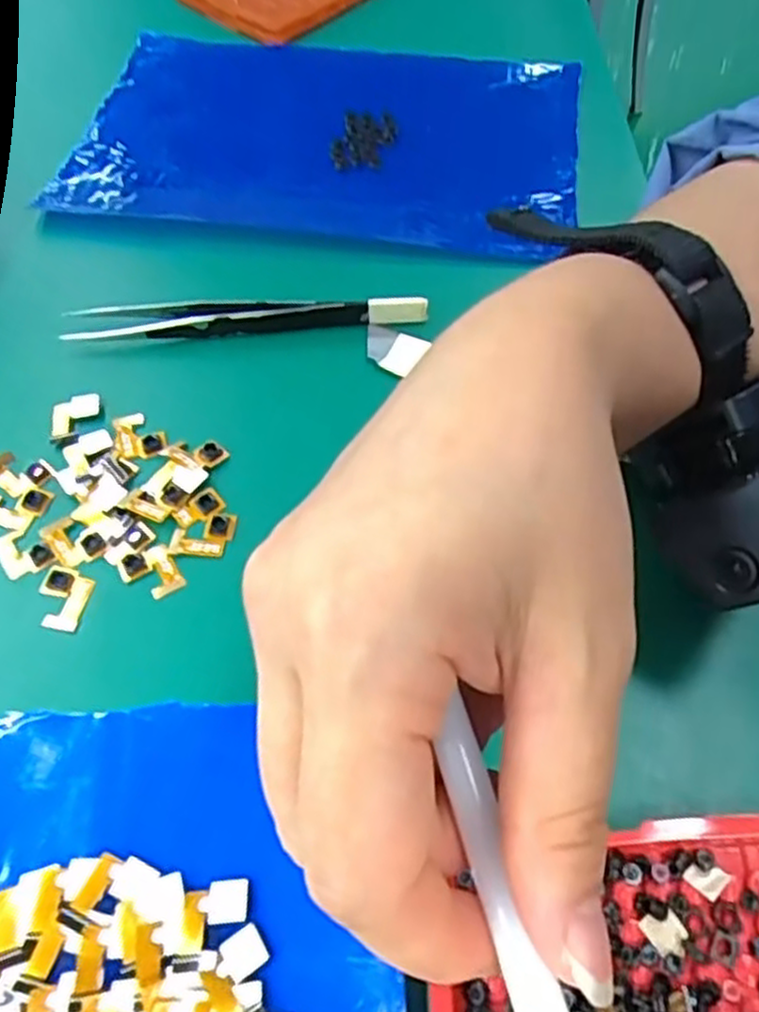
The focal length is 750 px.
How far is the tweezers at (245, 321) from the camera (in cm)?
27.1
